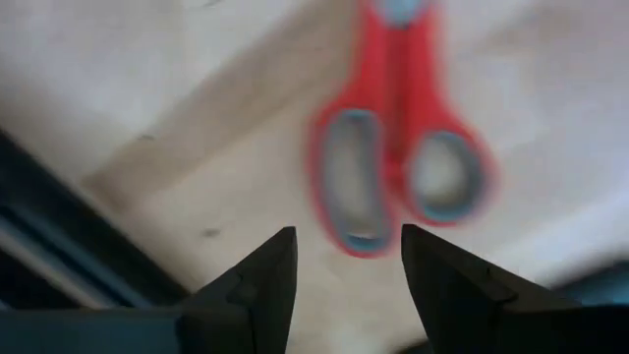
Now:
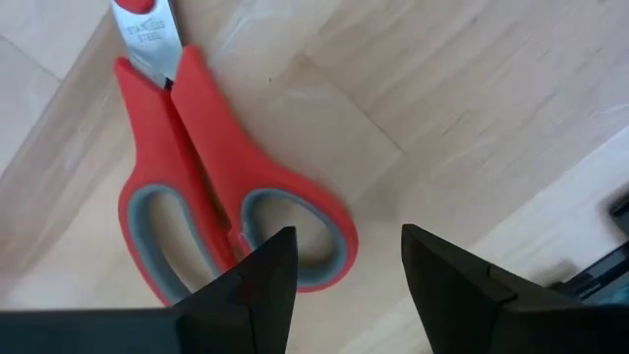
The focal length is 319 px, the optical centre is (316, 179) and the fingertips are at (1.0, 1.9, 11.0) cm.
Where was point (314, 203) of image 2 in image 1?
[475, 151]
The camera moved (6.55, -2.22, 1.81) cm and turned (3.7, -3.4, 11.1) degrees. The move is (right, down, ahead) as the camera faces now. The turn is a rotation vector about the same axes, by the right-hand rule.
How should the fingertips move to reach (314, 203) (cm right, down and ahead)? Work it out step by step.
Same point in image 1: (475, 151)
Lens distortion: small
Corrected for the turn = (475, 151) rotated by (-3.7, 3.4, -11.1) degrees = (491, 138)
Disparity in x = 491 − 314 = 177 px
Pixels from centre = 491 − 316 = 175 px
Depth = (focal length × move right − pixels from centre × move ahead) ÷ disparity = (319 × 6.55 − 175 × 1.81) ÷ 177 = (2089.45 − 316.75) ÷ 177 = 1772.7 ÷ 177 = 10.0 cm
Right of the camera = (x − centre x) × depth ÷ focal length = (314 − 316) × 10.0 ÷ 319 = -0.1 cm
Down from the camera = (y − centre y) × depth ÷ focal length = (203 − 179) × 10.0 ÷ 319 = 0.8 cm
From the fingertips = (right, down, depth) − fingertips = (-0.1, 0.8, 10.0) − (1.0, 1.9, 11.0) = (-1.1, -1.1, -1.0) cm
Between the fingers? maybe
